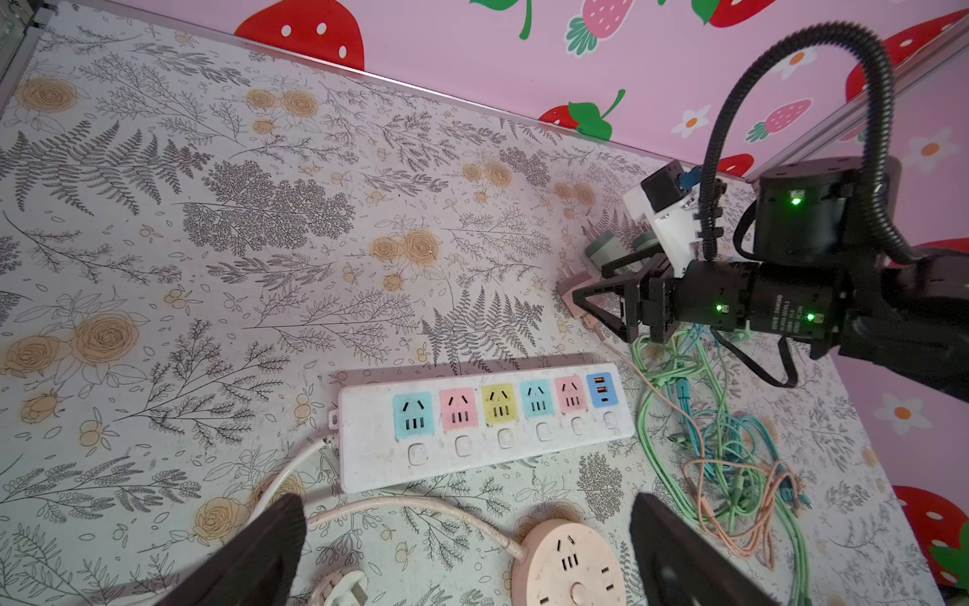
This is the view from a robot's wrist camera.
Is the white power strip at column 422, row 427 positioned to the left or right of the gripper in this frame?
Left.
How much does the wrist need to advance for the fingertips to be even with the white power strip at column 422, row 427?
16.4 cm.
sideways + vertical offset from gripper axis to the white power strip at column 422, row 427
Left by 3.9 cm / down by 12.6 cm.
